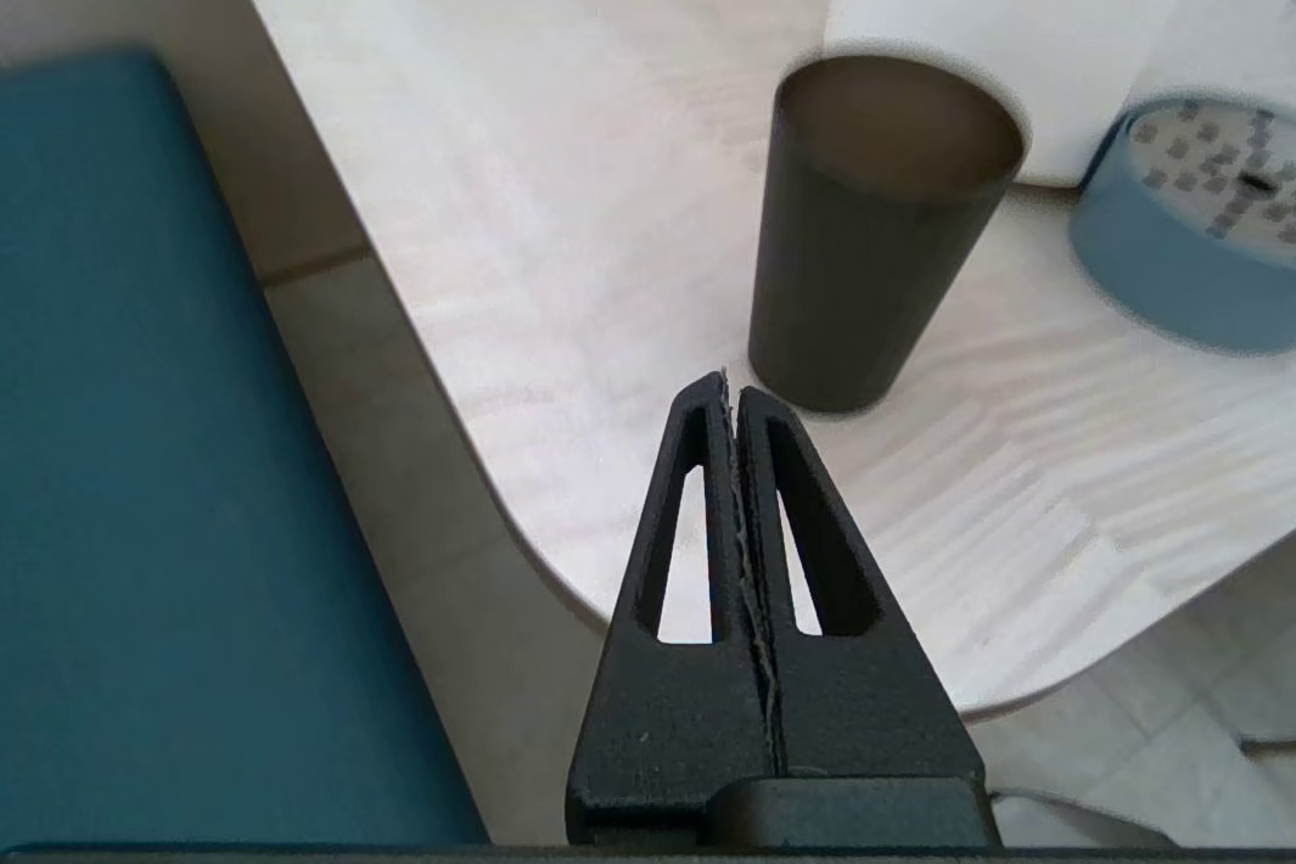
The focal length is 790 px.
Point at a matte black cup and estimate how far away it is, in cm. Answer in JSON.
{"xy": [898, 144], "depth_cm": 27.9}
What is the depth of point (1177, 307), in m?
0.350
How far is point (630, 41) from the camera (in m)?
0.501
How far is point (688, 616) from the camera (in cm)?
27.7
